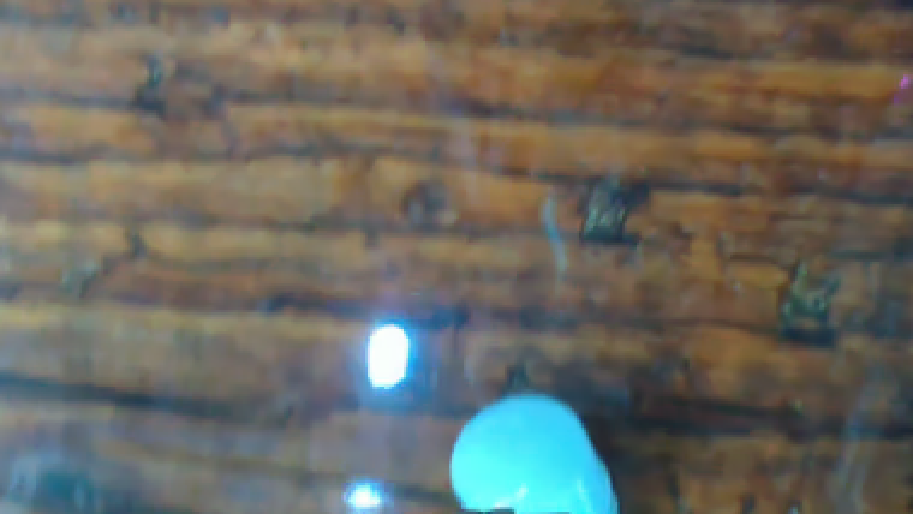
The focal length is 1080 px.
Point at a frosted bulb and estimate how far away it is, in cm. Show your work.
Position in the image: (529, 469)
Edge pixels: (457, 442), (608, 473)
Apparent size = √((608 - 457)² + (473 - 442)²) = 154 px
Physical size ≈ 5.1 cm
Depth = focal length · physical size / apparent size = 1080 · 5.1 / 154 = 35.8 cm
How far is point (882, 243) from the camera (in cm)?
36.4
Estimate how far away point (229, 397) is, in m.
0.400
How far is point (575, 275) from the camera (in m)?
0.374
